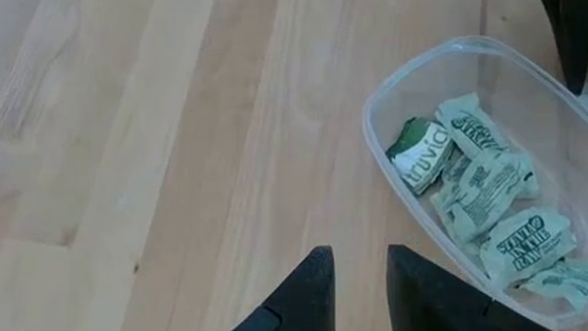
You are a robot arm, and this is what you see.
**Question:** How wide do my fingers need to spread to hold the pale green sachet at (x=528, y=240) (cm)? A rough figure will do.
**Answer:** The estimated width of the pale green sachet at (x=528, y=240) is 3 cm.

